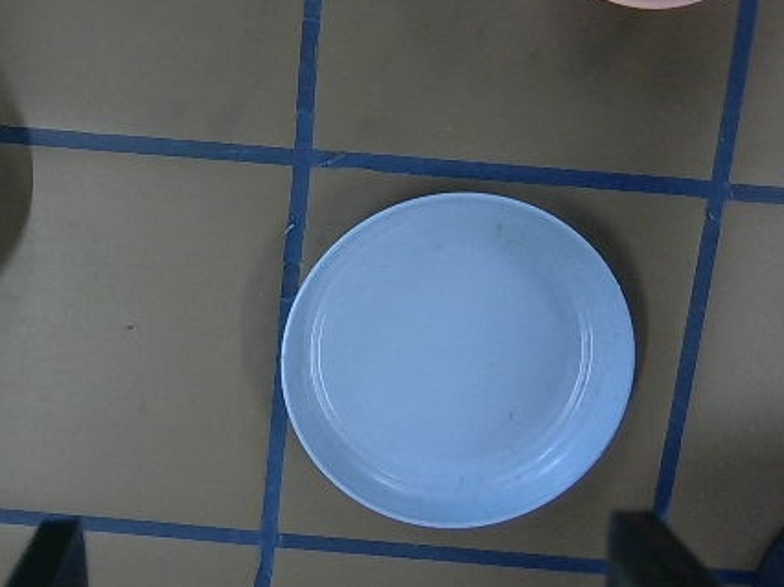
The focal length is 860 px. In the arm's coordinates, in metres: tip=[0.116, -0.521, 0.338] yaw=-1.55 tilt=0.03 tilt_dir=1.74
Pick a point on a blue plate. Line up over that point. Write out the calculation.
Blue plate: pixel (459, 359)
Where the gripper would land: (315, 262)
Gap right in the image ~ 0.085 m
Gap up in the image ~ -0.065 m
Image right, in the arm's axes = (cos(yaw), sin(yaw)) = (cos(-1.55), sin(-1.55)) = (0.021, -1.000)
Image up, in the arm's axes = (-sin(yaw), cos(yaw)) = (1.000, 0.021)
Move = gap right * image right + gap up * image up = 0.085 * (0.021, -1.000) + (-0.065) * (1.000, 0.021) = (-0.063, -0.086) m
Goal = tip + move = (0.116, -0.521) + (-0.063, -0.086) = (0.053, -0.607) m
Length of the move = sqrt((-0.063)**2 + (-0.086)**2) = 0.107 m
Lined up before the move (within 0.02 m)? 0.107 >= 0.02, so no
